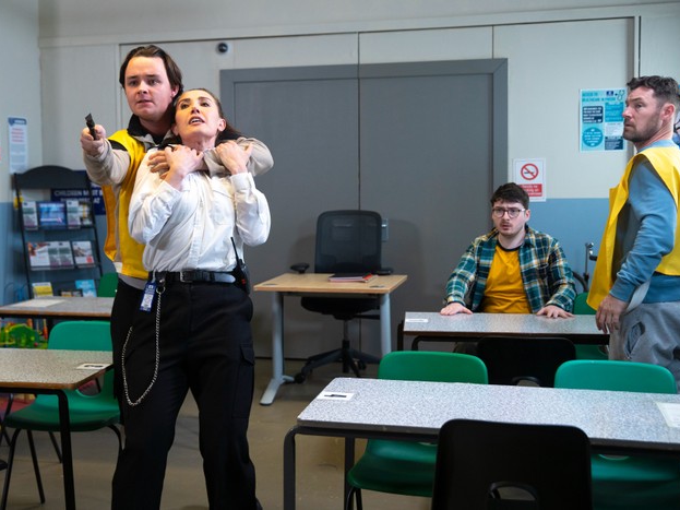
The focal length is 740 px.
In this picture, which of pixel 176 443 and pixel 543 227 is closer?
pixel 176 443

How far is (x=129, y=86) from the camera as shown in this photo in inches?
84.4

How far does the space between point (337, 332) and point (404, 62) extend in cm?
210

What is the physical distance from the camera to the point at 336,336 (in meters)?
5.78

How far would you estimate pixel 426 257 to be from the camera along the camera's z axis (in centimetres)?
561

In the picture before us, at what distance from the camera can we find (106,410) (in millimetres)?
2935

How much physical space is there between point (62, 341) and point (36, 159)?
348cm

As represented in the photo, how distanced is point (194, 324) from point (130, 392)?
256mm

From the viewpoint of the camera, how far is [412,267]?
18.5 feet

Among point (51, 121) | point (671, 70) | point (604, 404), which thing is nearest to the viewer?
point (604, 404)

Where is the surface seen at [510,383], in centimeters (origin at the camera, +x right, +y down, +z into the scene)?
(65, 50, 285)

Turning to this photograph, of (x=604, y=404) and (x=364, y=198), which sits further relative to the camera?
(x=364, y=198)

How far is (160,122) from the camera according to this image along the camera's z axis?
7.36 ft

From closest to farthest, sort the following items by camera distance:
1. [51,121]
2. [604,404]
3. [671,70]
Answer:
1. [604,404]
2. [671,70]
3. [51,121]

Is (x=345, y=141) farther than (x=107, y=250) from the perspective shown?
Yes

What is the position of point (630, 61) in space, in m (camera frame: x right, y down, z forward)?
(2.03, -1.35, 5.19)

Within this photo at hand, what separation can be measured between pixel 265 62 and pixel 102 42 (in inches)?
54.8

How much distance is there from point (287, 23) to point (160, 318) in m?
4.14

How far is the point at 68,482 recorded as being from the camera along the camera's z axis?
7.69ft

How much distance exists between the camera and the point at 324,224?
17.6ft

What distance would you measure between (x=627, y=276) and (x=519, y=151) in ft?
10.0

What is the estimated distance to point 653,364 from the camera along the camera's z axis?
95.4 inches

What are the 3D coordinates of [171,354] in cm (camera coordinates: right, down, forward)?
(-46, 27, 204)
